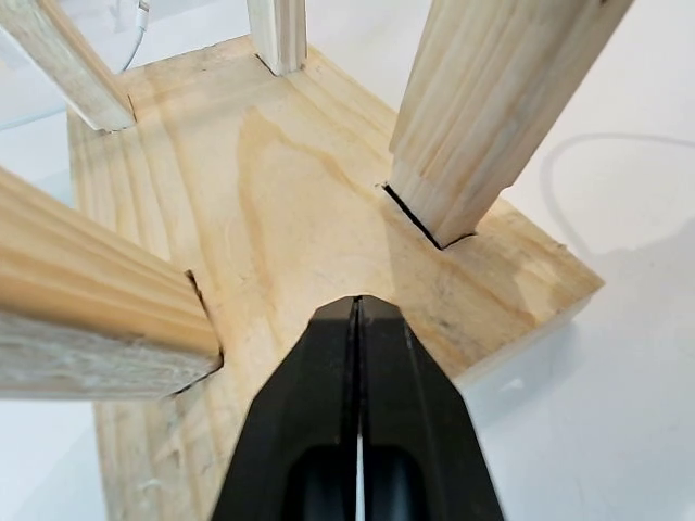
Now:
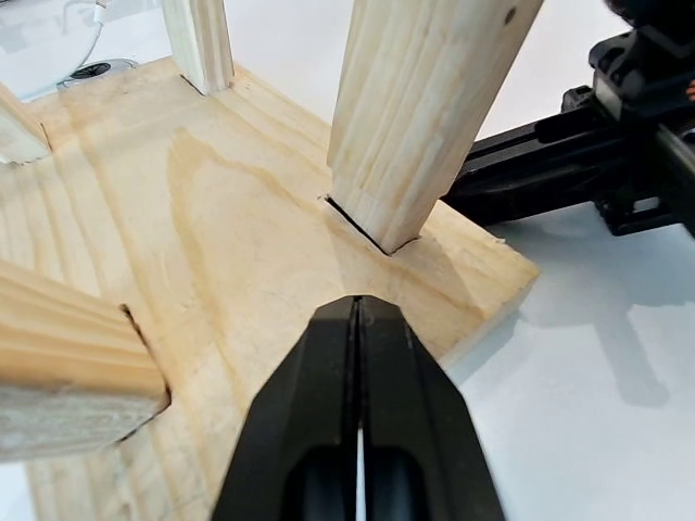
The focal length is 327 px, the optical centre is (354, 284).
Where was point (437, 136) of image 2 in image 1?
moved
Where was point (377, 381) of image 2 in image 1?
on the gripper
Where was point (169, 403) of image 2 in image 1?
moved
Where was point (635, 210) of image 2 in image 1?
out of view
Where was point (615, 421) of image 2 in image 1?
out of view
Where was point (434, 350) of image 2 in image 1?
on the gripper
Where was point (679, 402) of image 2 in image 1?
out of view
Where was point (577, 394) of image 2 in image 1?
out of view
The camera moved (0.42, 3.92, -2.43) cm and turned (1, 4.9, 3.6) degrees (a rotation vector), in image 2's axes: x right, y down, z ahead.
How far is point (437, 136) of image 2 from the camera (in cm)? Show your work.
In image 1: it moved, so can't triangulate
Depth by eye ≈ 8.6 cm
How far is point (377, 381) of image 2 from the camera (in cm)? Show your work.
In image 1: it moves with the camera, so can't triangulate
Depth by eye ≈ 6.2 cm
